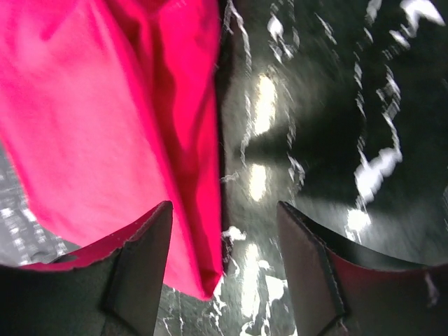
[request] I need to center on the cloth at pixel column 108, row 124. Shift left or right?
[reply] left
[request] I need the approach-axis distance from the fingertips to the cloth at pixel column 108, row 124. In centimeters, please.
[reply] about 4.2 cm
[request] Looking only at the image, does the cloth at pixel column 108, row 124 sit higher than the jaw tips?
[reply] yes
